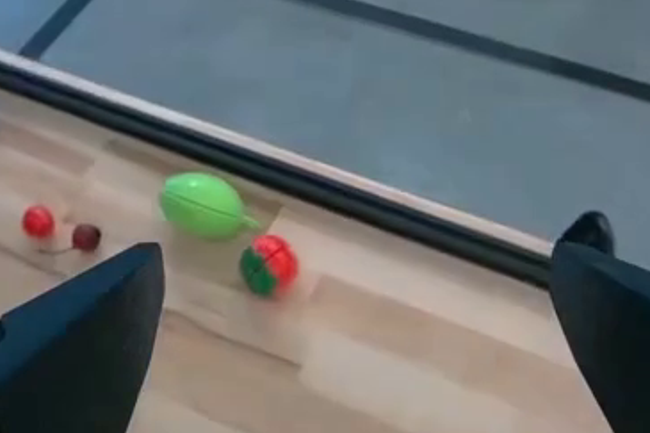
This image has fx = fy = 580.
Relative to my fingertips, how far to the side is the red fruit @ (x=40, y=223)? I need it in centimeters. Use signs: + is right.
-23.5
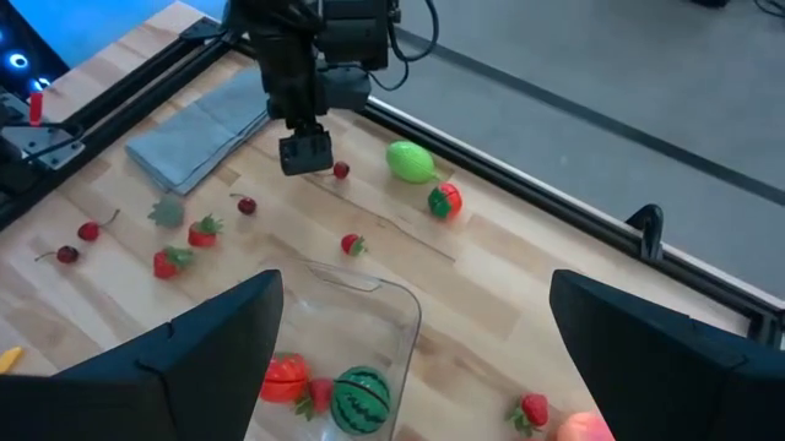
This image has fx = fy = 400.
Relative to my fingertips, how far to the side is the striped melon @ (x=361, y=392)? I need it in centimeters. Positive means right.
-3.8
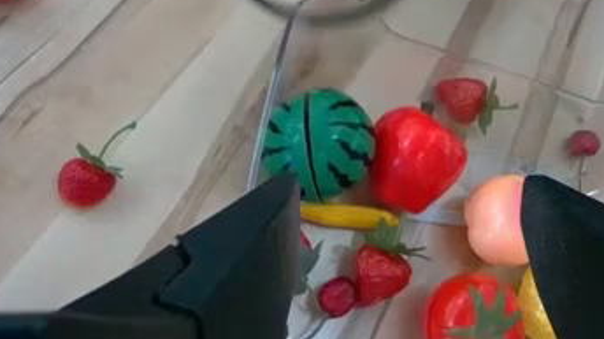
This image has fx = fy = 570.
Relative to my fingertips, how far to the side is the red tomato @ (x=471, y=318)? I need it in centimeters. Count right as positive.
4.5
